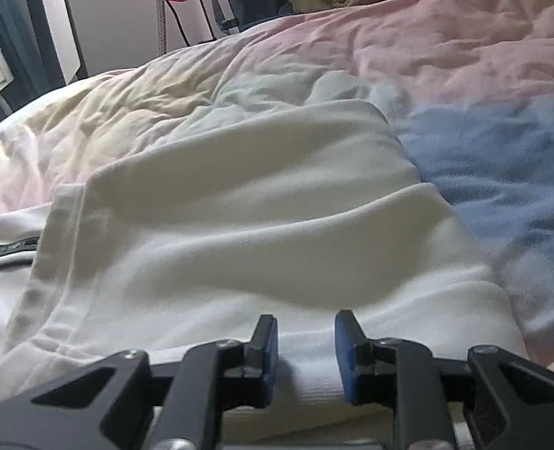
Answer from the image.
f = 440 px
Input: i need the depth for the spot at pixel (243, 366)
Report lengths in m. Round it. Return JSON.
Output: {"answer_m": 0.09}
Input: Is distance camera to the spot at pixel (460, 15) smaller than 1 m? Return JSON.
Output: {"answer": true}
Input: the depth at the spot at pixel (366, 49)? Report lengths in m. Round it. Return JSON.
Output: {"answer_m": 0.44}
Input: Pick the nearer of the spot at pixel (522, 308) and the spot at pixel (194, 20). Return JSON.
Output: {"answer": "spot at pixel (522, 308)"}
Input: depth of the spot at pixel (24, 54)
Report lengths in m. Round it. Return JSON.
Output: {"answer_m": 1.63}
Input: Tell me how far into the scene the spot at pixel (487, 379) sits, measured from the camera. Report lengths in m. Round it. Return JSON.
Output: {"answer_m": 0.07}
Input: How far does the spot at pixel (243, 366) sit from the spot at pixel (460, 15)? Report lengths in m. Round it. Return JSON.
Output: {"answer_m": 0.49}
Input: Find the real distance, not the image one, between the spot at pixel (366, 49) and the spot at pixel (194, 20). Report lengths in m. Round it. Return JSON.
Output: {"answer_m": 0.84}
